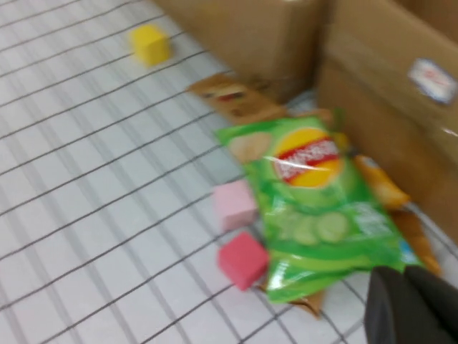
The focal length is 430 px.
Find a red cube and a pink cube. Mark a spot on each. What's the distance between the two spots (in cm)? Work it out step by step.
Red cube: at (243, 260), depth ≈ 40.0 cm
Pink cube: at (234, 204), depth ≈ 43.1 cm
Gap in the image plane ≈ 5.0 cm
Depth gap = 43.1 − 40.0 = 3.1 cm
Distance = √(gap in the image plane² + depth gap²) = √(5.0² + 3.1²) = 5.9 cm
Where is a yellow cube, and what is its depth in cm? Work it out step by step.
Pixel: (151, 44)
Edges: (133, 52), (169, 36)
Span in the image = √((169 − 133)² + (52 − 36)²) = 39 px
True span ≈ 5.0 cm
Depth = focal length × true span / span in the image = 430 × 5.0 / 39 = 55.1 cm
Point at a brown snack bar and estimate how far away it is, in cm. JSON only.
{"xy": [232, 94], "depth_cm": 52.1}
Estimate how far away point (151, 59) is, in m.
0.557
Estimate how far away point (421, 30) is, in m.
0.353
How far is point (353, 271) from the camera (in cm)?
36.8
